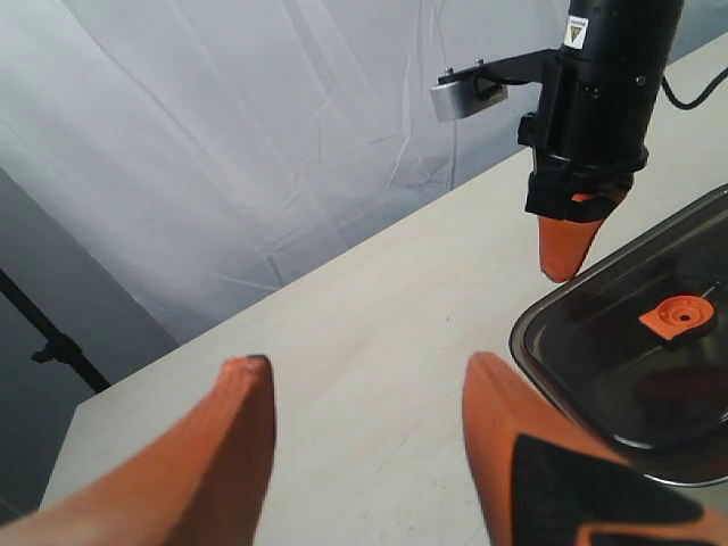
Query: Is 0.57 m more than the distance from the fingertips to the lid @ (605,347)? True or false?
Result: true
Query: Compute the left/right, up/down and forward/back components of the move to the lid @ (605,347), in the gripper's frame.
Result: right 0.162 m, down 0.126 m and forward 0.233 m
